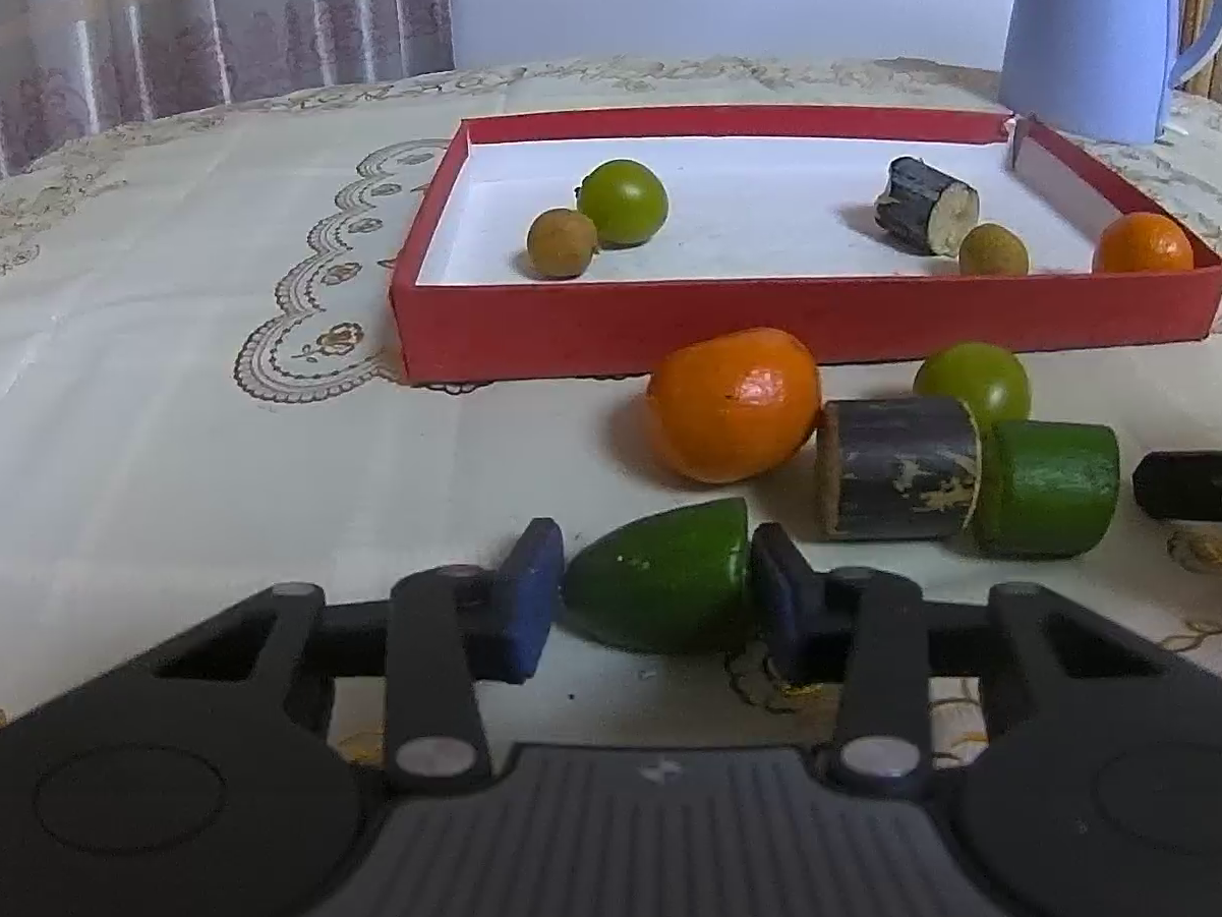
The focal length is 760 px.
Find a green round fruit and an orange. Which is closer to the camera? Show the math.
Green round fruit: pixel (621, 194), depth ≈ 29.5 cm
Orange: pixel (734, 405), depth ≈ 17.6 cm
Depths: 17.6 < 29.5
Closer: orange
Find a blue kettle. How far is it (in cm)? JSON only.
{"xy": [1090, 56], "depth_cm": 50.5}
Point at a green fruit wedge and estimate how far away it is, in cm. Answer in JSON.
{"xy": [666, 580], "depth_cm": 13.7}
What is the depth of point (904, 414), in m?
0.170
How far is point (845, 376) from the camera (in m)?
0.239
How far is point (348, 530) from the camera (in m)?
0.179
